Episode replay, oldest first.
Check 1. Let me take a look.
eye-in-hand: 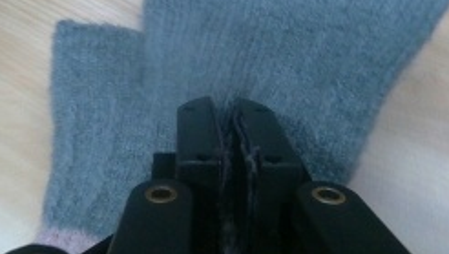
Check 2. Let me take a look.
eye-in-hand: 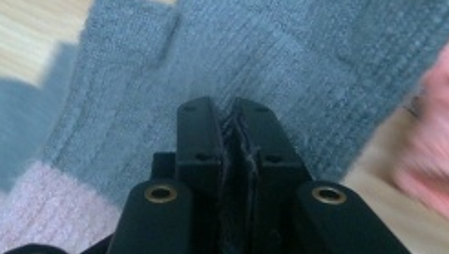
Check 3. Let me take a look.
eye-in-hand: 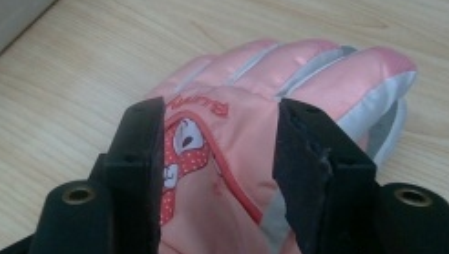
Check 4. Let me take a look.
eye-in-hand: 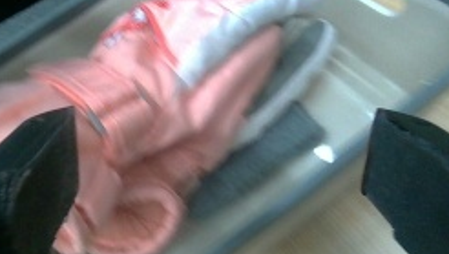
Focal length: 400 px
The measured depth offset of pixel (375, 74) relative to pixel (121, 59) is 110 millimetres.
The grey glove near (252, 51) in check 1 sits 134 millimetres from the camera.
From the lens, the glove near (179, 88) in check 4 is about 183 millimetres away.
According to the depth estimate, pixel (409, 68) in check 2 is 103 millimetres from the camera.
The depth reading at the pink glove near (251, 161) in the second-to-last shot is 136 millimetres.
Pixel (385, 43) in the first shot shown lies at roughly 134 millimetres from the camera.
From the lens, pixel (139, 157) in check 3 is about 73 millimetres away.
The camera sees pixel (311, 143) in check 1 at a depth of 123 millimetres.
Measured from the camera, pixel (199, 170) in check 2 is 77 millimetres away.
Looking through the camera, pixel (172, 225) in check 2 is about 64 millimetres away.
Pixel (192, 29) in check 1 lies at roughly 141 millimetres from the camera.
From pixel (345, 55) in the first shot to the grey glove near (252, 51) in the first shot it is 30 millimetres.
